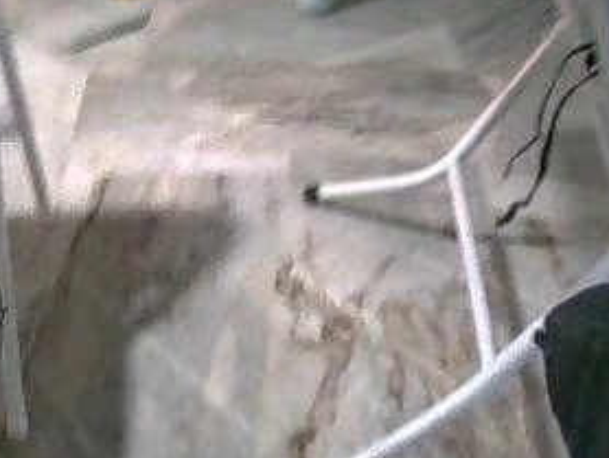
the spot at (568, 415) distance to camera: 10.1 cm
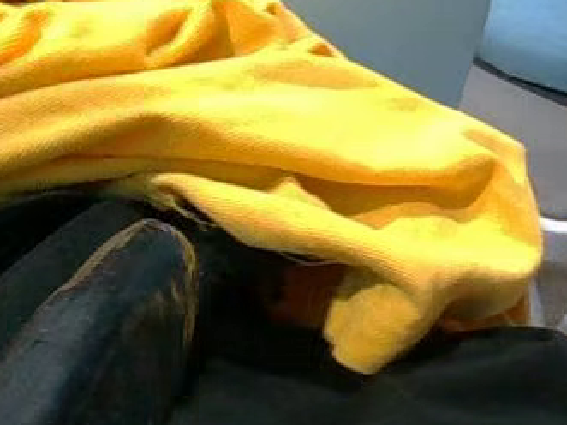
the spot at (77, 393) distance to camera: 6.5 cm
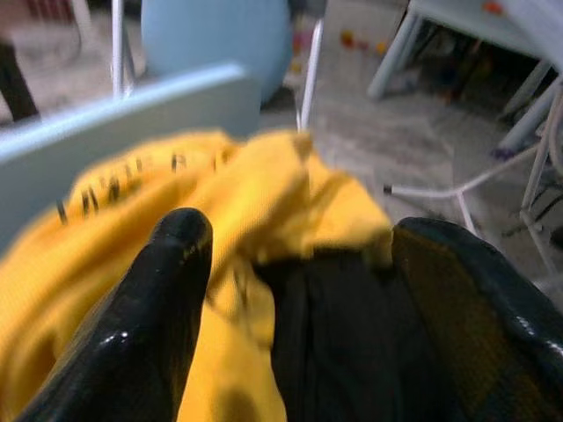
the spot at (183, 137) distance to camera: 27.5 cm
